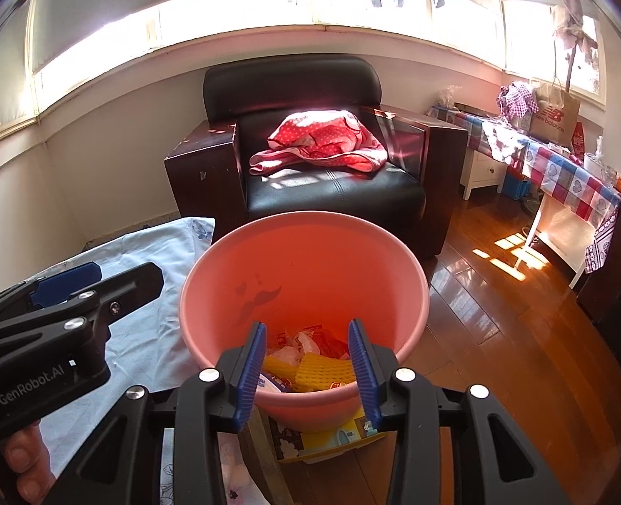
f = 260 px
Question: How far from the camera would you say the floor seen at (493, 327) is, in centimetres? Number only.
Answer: 69.8

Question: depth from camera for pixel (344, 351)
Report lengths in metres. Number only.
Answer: 0.372

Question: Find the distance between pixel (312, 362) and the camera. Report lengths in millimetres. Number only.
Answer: 274

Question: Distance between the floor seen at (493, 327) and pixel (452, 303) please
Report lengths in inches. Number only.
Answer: 7.3

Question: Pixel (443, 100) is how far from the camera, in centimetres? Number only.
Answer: 130.4

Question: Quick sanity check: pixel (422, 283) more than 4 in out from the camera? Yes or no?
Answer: yes

